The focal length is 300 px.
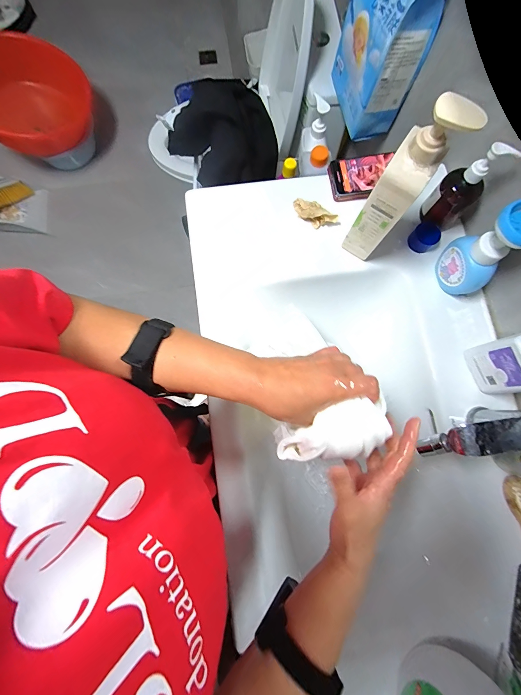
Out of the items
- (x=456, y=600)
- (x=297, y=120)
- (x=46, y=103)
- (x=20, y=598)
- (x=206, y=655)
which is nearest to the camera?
(x=20, y=598)

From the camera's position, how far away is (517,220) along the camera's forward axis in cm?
40.7

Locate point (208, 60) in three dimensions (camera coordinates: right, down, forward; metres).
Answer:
(-0.279, -1.540, 1.622)

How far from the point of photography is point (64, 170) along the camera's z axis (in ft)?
4.87

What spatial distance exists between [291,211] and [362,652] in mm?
740

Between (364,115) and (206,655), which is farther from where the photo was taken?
(364,115)

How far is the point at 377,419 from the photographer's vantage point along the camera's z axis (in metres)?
0.31

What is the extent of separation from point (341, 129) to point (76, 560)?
1.15 metres

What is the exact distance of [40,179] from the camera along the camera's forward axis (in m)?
1.49

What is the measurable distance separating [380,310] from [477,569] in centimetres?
45.2

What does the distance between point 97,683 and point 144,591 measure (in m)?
0.04

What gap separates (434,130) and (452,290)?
0.906ft

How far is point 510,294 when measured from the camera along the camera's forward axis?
0.49m

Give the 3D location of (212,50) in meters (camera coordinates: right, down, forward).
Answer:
(-0.253, -1.561, 1.591)

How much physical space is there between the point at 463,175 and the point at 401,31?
0.33 m

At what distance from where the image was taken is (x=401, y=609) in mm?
479

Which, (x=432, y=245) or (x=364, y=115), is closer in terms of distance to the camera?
(x=432, y=245)

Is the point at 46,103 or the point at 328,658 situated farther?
the point at 46,103

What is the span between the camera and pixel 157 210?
1513mm

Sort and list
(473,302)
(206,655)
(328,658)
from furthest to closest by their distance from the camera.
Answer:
(473,302) → (328,658) → (206,655)

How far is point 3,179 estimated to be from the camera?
133.6cm

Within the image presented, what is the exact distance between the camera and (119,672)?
151 mm

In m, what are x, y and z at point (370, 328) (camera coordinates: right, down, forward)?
(0.226, -0.039, 0.620)
